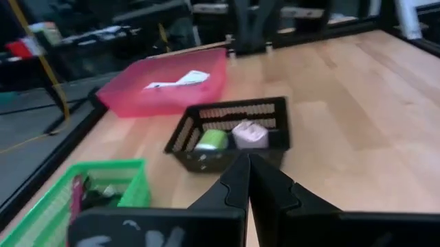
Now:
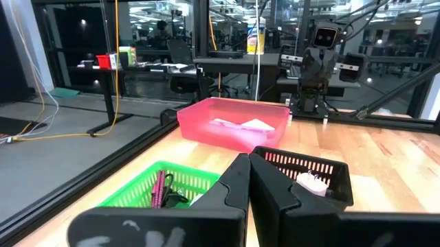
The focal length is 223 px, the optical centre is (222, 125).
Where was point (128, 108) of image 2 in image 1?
[80, 92]
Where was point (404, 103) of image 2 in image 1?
[353, 1]
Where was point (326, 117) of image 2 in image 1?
[268, 44]
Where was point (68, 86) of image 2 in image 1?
[2, 89]
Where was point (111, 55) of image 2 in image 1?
[24, 40]
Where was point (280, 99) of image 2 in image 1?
[224, 36]
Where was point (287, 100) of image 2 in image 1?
[228, 36]
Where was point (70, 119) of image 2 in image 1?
[18, 125]
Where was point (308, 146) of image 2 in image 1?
[253, 85]
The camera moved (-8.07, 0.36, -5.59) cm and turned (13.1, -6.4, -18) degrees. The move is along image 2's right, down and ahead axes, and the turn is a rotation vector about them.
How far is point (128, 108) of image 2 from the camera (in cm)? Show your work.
In image 1: (80, 92)
Lens distortion: small
With the camera's turn undone = (80, 92) rotated by (-13.1, 6.4, 18) degrees = (124, 108)
Parallax in x = 124 − 128 = -4 px, too small to triangulate
Estimated depth ≈ 366.2 cm
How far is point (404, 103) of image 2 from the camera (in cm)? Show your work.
In image 1: (353, 1)
Lens distortion: small
With the camera's turn undone = (353, 1) rotated by (-13.1, 6.4, 18) degrees = (402, 102)
Parallax in x = 402 − 404 = -2 px, too small to triangulate
Estimated depth ≈ 306.7 cm
